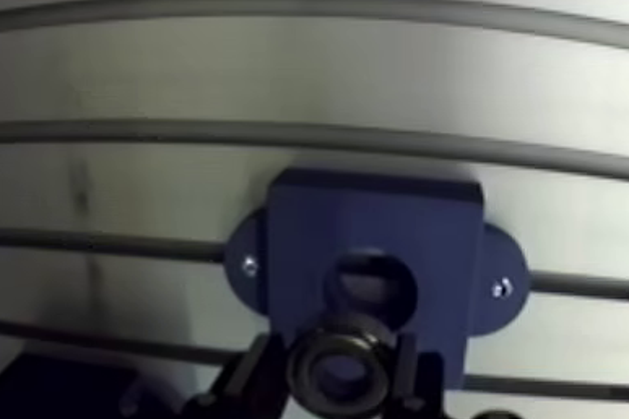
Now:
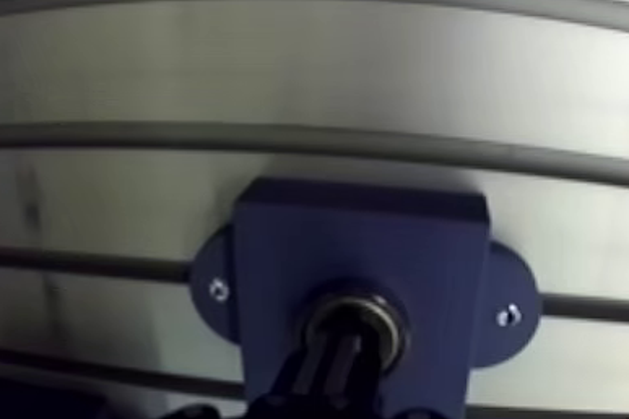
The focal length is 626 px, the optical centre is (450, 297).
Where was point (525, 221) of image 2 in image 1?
[516, 207]
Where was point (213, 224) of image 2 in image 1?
[247, 209]
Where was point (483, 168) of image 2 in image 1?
[479, 160]
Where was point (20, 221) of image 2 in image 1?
[70, 207]
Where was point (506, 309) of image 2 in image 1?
[500, 282]
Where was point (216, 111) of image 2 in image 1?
[252, 111]
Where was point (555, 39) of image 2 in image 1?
[538, 51]
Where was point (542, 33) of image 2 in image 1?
[527, 46]
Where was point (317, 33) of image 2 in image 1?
[339, 46]
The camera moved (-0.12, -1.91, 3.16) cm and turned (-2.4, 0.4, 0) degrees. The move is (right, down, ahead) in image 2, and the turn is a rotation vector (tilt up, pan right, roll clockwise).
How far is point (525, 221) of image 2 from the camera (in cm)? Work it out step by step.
Same point in image 1: (516, 207)
Lens distortion: small
With the camera's turn undone = (516, 207) rotated by (2.4, -0.4, 0) degrees = (512, 180)
Parallax in y = 180 - 221 = -41 px
Pixels from centre = 180 - 297 = -117 px
Depth = (focal length * move down - pixels from centre * move ahead) / parallax = (626 * (-1.91) - (-117) * 3.16) / (-41) = (-1195.66 - (-369.72)) / (-41) = -825.94 / (-41) = 20.1 cm
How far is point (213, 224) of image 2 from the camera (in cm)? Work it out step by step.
Same point in image 1: (247, 209)
Lens distortion: too large to triangulate
Estimated depth ≈ 19.9 cm
